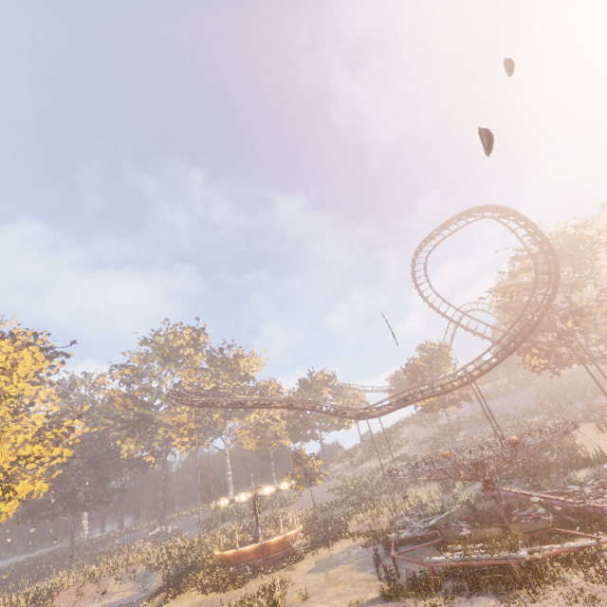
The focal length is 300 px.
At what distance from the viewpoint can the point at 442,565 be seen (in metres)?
11.6

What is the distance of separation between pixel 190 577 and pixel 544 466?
28.1 meters

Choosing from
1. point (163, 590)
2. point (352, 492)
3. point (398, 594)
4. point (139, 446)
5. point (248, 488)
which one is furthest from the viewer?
point (139, 446)

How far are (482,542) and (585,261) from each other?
30431mm

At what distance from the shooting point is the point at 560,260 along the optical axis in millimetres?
31484

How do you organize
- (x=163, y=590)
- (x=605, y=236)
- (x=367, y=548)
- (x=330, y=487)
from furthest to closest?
(x=330, y=487)
(x=605, y=236)
(x=163, y=590)
(x=367, y=548)

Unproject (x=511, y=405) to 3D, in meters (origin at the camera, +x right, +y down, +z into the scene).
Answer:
(37.90, 18.56, 55.25)

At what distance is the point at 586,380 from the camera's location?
50312 millimetres

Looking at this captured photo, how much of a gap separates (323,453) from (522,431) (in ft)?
112

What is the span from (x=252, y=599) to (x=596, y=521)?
650 inches

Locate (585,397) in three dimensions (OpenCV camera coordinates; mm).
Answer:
(39918, 13351, 42938)

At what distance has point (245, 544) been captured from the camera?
2656 centimetres

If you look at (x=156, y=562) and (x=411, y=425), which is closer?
(x=156, y=562)

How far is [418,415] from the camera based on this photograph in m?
69.1

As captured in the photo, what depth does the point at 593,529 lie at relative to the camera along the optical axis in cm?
1215

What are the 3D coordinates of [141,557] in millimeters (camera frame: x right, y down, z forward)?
(-17383, 27272, 32625)

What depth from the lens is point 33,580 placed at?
43375mm

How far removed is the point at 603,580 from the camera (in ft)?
29.3

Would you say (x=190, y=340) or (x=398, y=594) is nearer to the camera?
(x=398, y=594)

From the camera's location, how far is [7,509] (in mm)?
22469

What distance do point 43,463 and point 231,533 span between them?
25033 millimetres

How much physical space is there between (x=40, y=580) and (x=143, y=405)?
26.2 meters

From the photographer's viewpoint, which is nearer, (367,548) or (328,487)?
(367,548)
